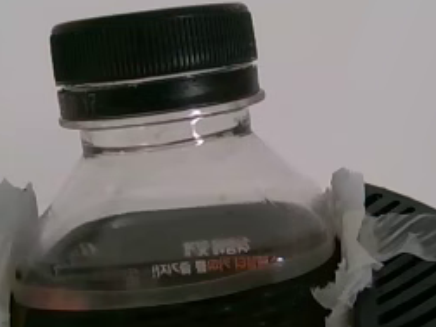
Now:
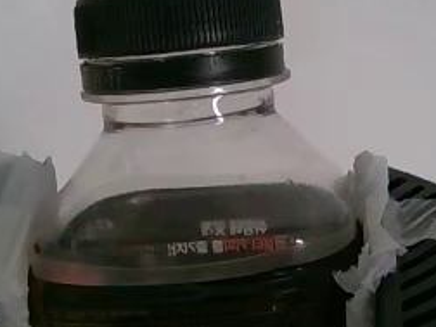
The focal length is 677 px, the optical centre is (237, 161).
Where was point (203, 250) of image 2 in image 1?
moved
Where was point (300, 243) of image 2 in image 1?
moved
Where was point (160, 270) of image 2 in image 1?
moved
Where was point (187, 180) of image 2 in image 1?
moved
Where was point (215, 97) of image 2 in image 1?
moved
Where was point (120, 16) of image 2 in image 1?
on the gripper
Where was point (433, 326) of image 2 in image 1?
on the gripper
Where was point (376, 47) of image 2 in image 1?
out of view
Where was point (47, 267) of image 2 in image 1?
on the gripper
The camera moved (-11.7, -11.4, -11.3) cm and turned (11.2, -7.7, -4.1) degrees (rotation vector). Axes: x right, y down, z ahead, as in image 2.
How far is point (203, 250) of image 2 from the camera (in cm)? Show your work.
Match in image 1: it moved, so can't triangulate
Depth by eye ≈ 9.8 cm
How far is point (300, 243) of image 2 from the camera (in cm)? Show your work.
Match in image 1: it moved, so can't triangulate
Depth by eye ≈ 10.0 cm
